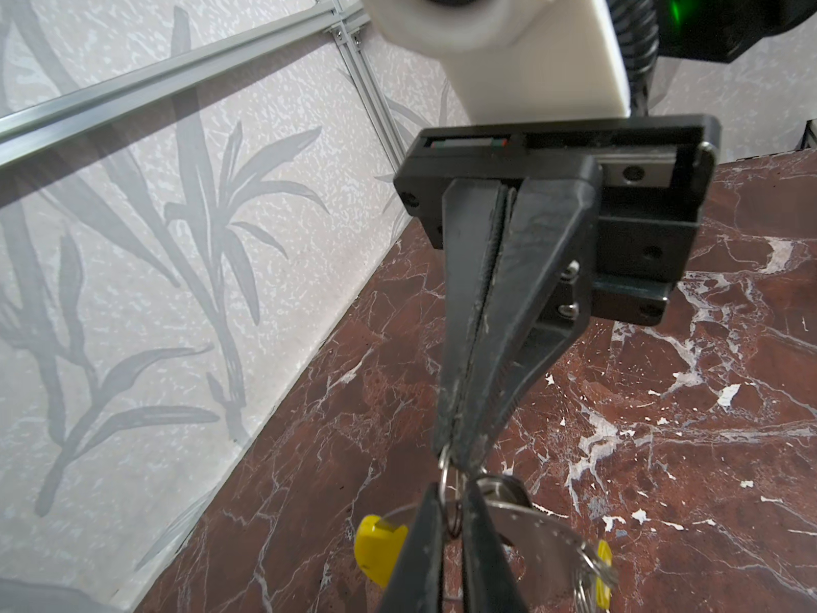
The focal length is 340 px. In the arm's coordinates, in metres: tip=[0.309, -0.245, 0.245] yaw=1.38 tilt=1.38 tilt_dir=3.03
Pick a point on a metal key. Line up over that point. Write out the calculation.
Metal key: pixel (445, 485)
Spot straight below the gripper: below the picture
Gap right in the picture ≈ 0.002 m
Gap up in the picture ≈ 0.001 m
Picture right, in the arm's axes = (cos(yaw), sin(yaw)) = (cos(1.38), sin(1.38)) = (0.190, 0.982)
Picture up, in the arm's axes = (-sin(yaw), cos(yaw)) = (-0.982, 0.190)
Move = gap right · picture right + gap up · picture up = 0.002 · (0.190, 0.982) + 0.001 · (-0.982, 0.190) = (-0.001, 0.002) m
Goal = tip + move = (0.309, -0.245) + (-0.001, 0.002) = (0.308, -0.243) m
Distance to move = √((-0.001)² + 0.002²) = 0.002 m
Lined up to begin with (within 0.02 m)? 0.002 < 0.02, so yes
